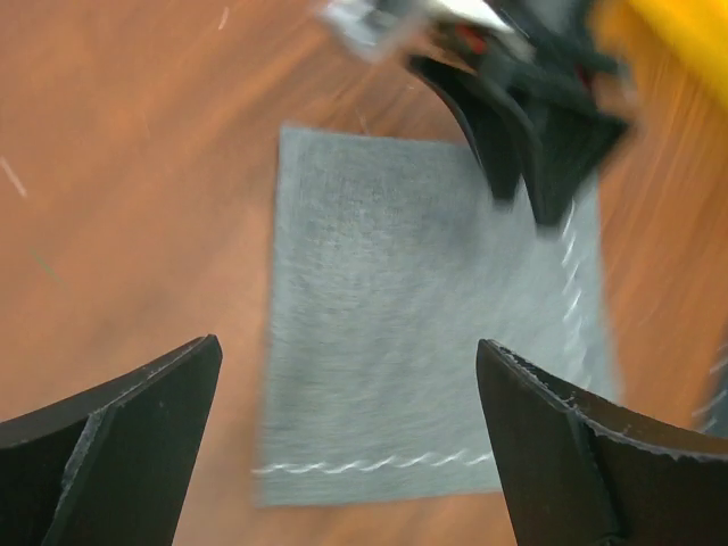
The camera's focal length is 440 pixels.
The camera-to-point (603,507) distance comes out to 7.0 cm.
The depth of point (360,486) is 27.1 cm.
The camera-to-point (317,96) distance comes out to 33.7 cm.
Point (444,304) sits 31.2 cm from the camera.
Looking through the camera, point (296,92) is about 33.3 cm away.
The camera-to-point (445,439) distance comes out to 28.7 cm.
